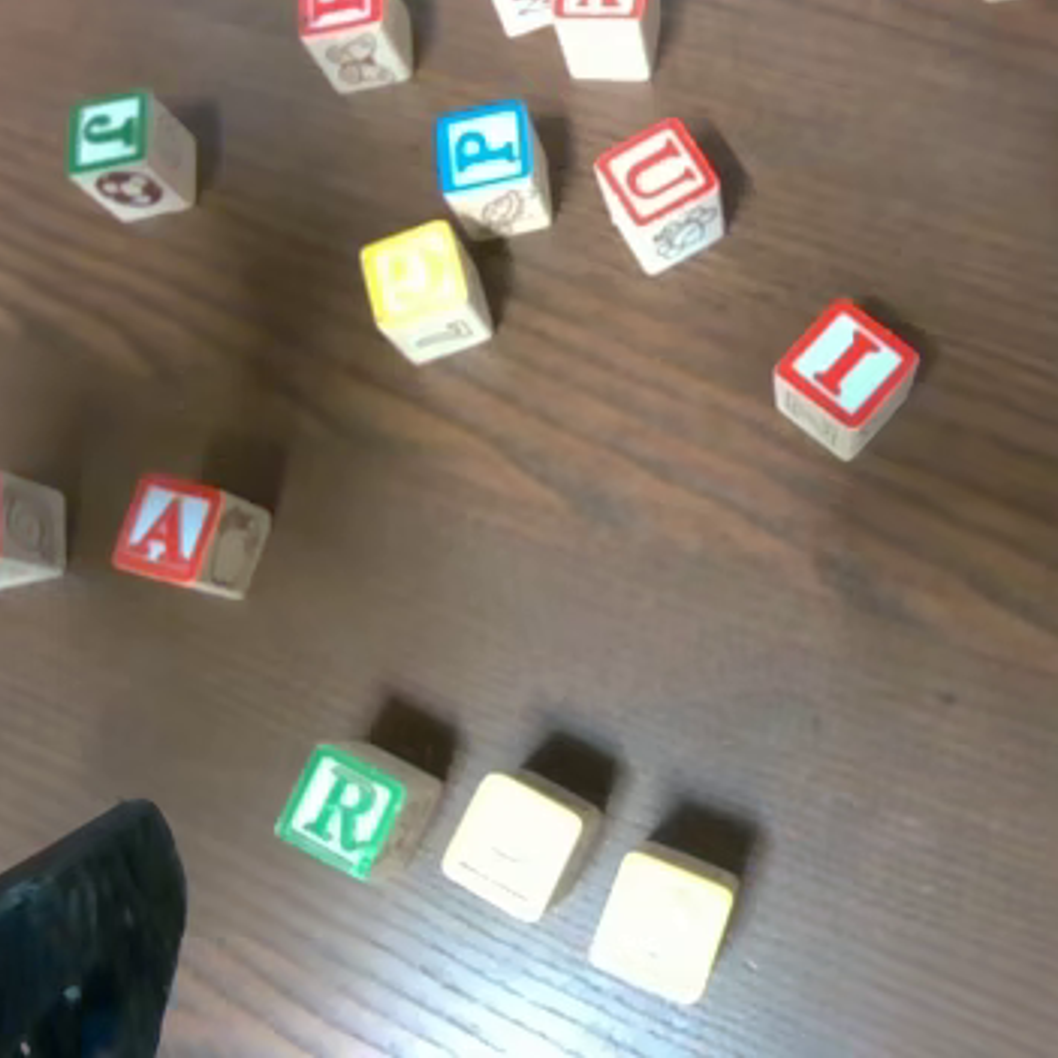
- To slide the green-edged cube at x=363, y=803 toward the centre of the photo, which side of it should you push on, left or right?
- Left.
- Sliding the green-edged cube at x=363, y=803 straight sideways out of the frame, which way is the shorter trip, right or left?
- Left.
